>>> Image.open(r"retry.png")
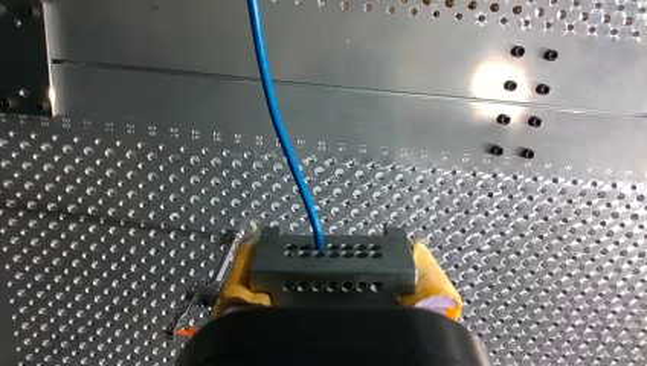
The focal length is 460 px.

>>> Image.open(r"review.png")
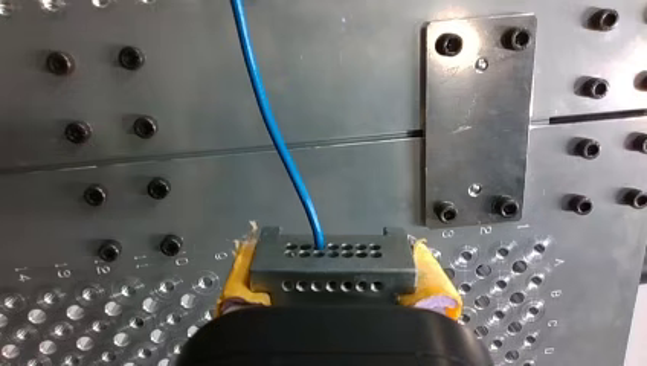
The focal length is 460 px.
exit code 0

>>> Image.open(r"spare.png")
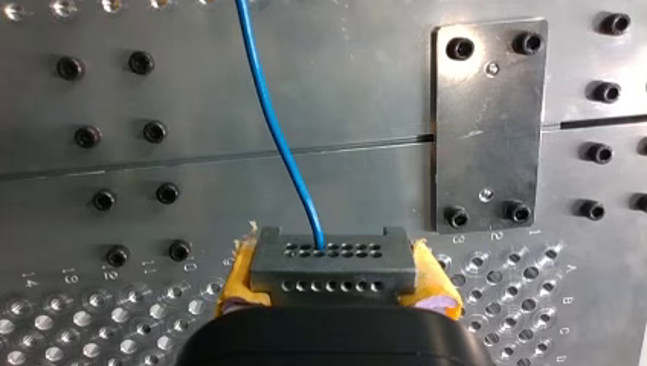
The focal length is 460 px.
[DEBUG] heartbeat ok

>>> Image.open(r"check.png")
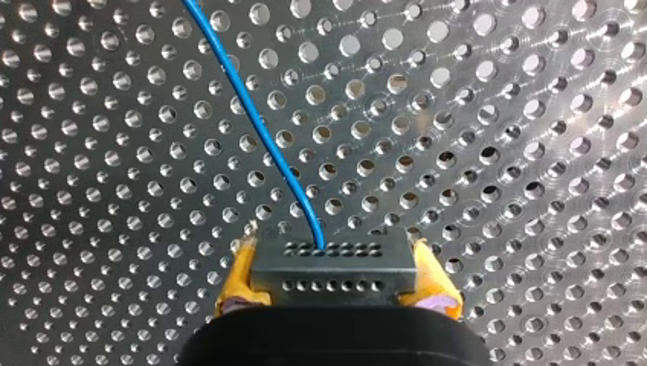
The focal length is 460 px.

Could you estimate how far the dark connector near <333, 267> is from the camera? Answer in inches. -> approximately 4.5 inches
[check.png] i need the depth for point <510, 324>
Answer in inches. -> approximately 10.2 inches
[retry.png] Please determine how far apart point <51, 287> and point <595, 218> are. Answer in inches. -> approximately 22.2 inches
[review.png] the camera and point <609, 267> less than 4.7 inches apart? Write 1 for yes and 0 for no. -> 0
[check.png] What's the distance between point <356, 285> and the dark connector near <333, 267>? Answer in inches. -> approximately 0.3 inches
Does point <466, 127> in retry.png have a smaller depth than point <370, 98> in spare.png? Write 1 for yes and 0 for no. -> 0
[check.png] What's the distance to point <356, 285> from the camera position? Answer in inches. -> approximately 4.5 inches
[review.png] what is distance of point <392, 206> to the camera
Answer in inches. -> approximately 9.3 inches
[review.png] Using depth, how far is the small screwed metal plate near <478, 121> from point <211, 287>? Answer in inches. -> approximately 6.3 inches
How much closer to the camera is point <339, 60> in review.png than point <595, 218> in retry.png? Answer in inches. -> 10.1 inches
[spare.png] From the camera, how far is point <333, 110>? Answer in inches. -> approximately 8.5 inches
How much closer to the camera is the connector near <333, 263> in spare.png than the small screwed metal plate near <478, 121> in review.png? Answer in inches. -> 4.1 inches
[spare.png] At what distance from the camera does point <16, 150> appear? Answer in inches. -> approximately 8.3 inches
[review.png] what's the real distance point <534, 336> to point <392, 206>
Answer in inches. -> approximately 4.8 inches
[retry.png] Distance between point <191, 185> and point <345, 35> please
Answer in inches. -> approximately 8.0 inches
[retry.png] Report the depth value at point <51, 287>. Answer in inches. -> approximately 19.0 inches
